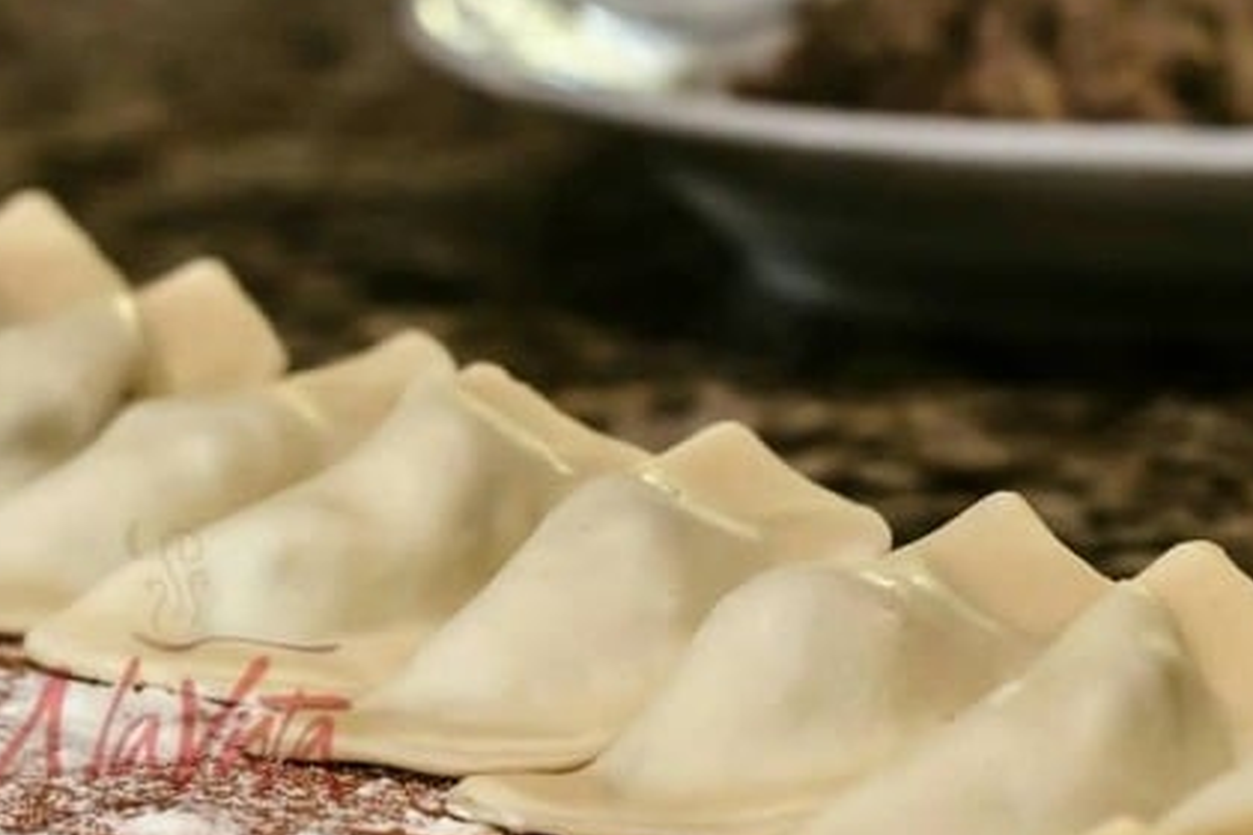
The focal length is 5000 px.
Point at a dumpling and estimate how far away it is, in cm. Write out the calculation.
Location: (809, 687)
Opposite edges: (475, 818), (1066, 550)
Size in the image = √((1066 - 475)² + (818 - 550)²) = 649 px
True size ≈ 7.5 cm
Depth = focal length · true size / size in the image = 5000 · 7.5 / 649 = 57.8 cm
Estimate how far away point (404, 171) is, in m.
0.891
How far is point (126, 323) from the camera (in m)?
0.694
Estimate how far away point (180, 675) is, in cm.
61.0
